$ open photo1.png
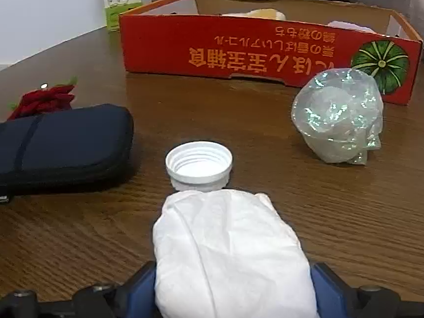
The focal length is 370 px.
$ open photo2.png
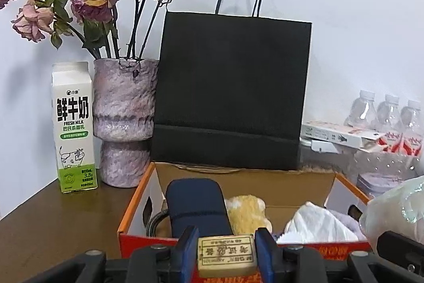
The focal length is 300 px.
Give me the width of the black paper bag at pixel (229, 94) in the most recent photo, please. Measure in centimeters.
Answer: 25.3 cm wide.
